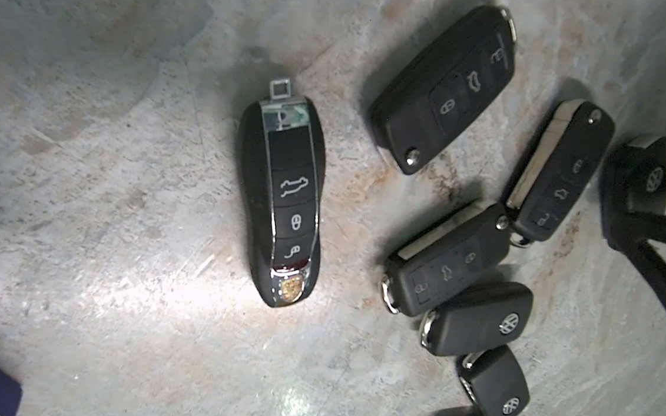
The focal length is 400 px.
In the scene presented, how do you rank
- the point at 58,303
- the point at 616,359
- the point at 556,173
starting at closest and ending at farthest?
the point at 58,303, the point at 556,173, the point at 616,359

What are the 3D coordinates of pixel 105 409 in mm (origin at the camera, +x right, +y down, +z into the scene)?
(-94, 78, 146)

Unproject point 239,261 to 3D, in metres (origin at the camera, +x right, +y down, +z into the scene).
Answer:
(-0.038, 0.020, 0.156)

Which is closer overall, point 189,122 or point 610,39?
point 189,122

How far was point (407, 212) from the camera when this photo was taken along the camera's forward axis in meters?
0.192

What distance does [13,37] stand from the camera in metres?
0.098

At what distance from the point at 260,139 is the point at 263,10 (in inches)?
1.58

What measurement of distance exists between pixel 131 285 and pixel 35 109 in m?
0.064

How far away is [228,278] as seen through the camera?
15.6 cm

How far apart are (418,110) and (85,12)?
0.115 metres

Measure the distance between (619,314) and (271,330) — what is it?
0.875ft

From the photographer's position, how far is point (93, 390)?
0.141 meters

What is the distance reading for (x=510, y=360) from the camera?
0.246m

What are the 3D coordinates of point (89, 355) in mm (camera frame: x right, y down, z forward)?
(-94, 53, 136)

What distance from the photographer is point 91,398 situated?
142mm

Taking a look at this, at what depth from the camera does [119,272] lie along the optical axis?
5.22 inches

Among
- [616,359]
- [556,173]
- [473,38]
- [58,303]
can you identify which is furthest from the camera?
[616,359]

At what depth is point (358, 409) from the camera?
0.724 feet

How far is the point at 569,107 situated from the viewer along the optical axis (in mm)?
205

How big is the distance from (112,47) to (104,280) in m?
0.075

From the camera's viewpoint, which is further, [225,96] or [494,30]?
[494,30]

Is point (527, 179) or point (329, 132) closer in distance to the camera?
point (329, 132)

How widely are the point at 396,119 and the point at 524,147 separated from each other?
9.2 centimetres
